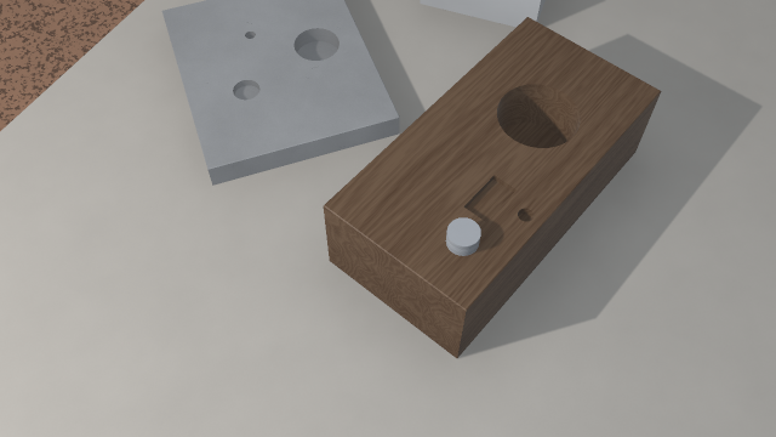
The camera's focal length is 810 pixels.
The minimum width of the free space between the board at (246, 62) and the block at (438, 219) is 0.029 metres.
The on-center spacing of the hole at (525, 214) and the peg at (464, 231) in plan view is 0.036 metres.
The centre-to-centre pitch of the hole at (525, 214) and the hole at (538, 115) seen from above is 0.066 metres.
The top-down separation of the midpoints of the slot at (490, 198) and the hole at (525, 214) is 0.020 metres.
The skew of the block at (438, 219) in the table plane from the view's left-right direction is 50 deg.
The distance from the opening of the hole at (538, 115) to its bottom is 0.034 metres.
